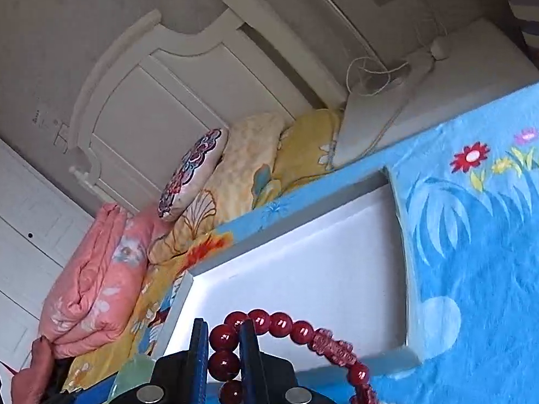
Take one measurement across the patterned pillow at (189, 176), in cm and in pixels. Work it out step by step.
Real size ≈ 37.6 cm
Edge pixels: (161, 219), (222, 129)
Size in the image = √((222 - 161)² + (219 - 129)²) = 109 px
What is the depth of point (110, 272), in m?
1.189
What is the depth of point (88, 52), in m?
1.195
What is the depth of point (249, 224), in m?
0.475
